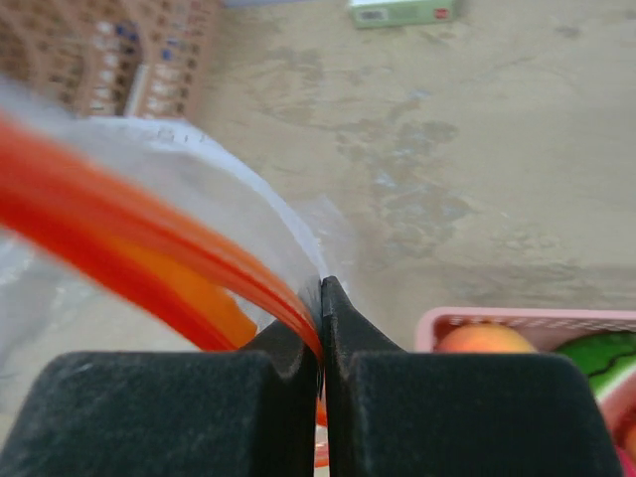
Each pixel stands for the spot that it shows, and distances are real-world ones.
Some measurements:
- What's the spatial distance between point (514, 45) and point (250, 459)?
- 47.9 cm.
- Of point (446, 48) and point (530, 349), is the latter farther from the camera?
- No.
- Is point (250, 459) further away from the camera than point (441, 330)?
- No.
- What depth would a depth sensor at the camera report for point (514, 45)?
- 40.3 cm.
